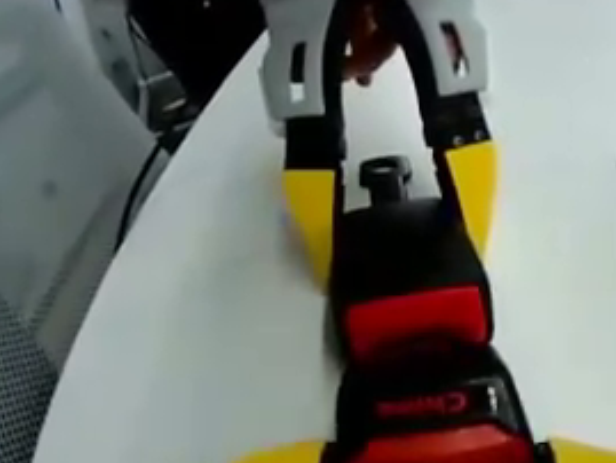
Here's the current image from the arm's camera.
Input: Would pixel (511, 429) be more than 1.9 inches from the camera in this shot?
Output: Yes
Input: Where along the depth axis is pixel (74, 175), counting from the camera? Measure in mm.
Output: The depth is 330 millimetres.
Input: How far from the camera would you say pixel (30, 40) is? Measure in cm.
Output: Pixel (30, 40) sits about 30.9 centimetres away.
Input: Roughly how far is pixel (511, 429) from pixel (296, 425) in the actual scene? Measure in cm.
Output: approx 7.2 centimetres
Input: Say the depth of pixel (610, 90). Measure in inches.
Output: Roughly 11.8 inches.
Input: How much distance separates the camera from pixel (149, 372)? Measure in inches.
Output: That's 7.2 inches.
